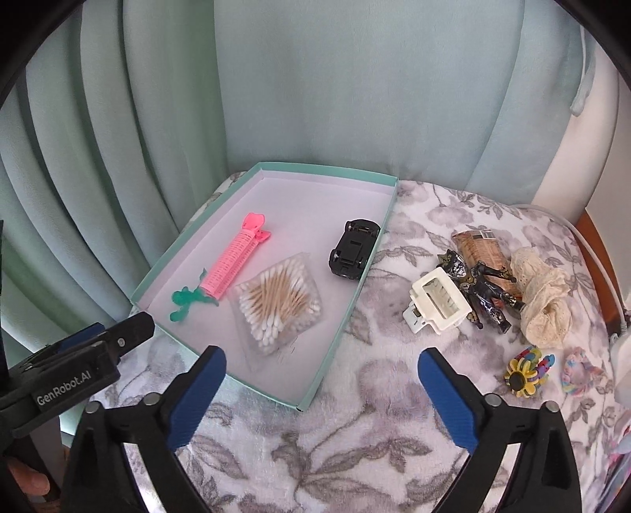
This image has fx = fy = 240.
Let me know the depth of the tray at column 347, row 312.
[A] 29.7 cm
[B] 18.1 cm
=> B
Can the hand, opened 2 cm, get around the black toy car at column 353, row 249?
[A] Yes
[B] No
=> B
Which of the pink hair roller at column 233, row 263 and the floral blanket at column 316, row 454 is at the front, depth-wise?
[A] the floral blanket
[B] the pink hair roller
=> A
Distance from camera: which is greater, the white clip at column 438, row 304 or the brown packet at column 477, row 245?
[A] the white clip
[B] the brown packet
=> B
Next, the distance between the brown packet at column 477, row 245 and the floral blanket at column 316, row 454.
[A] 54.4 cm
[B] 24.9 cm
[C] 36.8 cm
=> B
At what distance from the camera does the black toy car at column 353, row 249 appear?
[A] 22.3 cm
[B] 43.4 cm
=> A
